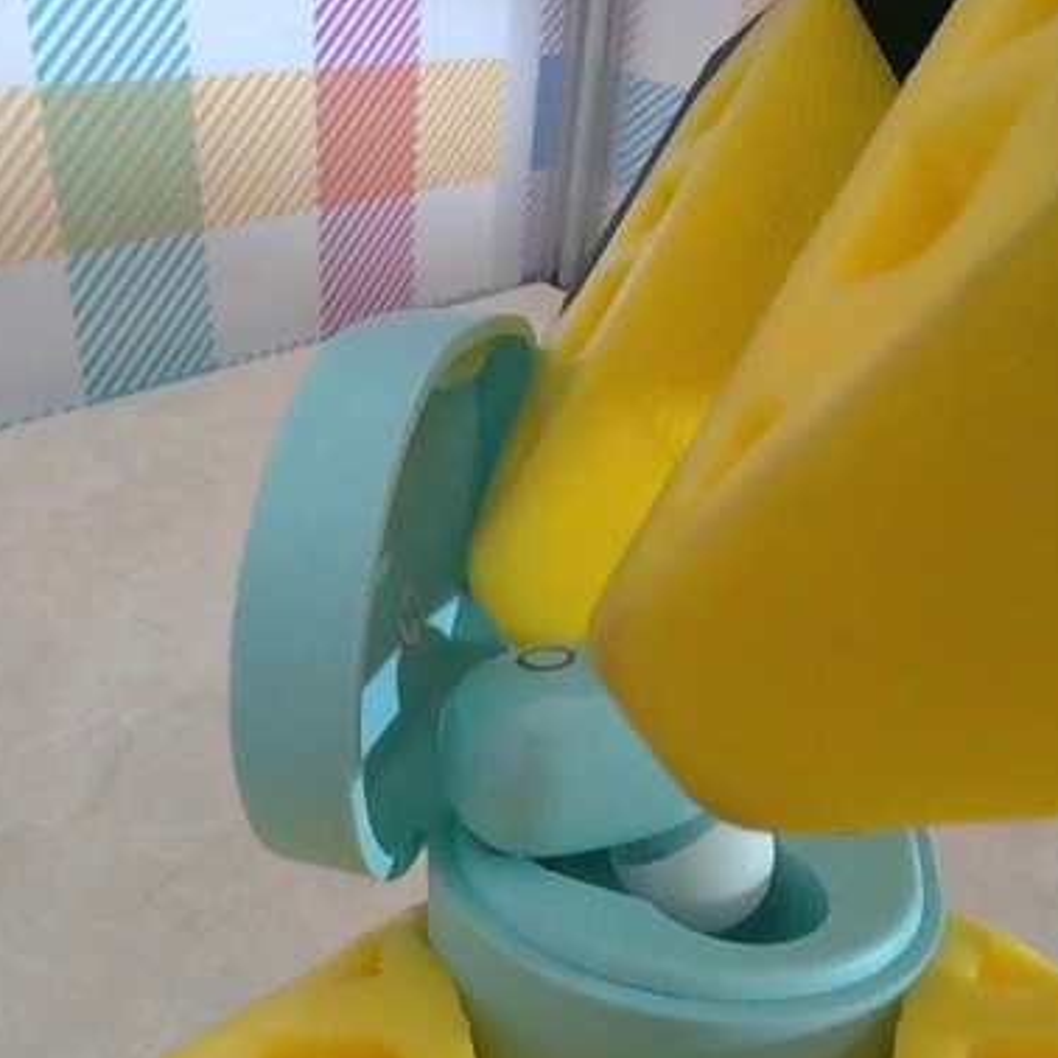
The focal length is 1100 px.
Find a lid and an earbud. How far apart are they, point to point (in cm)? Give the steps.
Lid: at (356, 628), depth ≈ 7.2 cm
Earbud: at (701, 874), depth ≈ 8.2 cm
Difference in the image plane ≈ 2.9 cm
Depth difference = 8.2 - 7.2 = 1.0 cm
Distance = √(difference in the image plane² + depth difference²) = √(2.9² + 1.0²) = 3.1 cm
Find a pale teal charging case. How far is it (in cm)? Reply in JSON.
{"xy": [661, 1042], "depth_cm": 7.3}
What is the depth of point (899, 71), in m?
0.10
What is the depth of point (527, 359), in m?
0.09
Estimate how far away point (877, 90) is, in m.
0.10
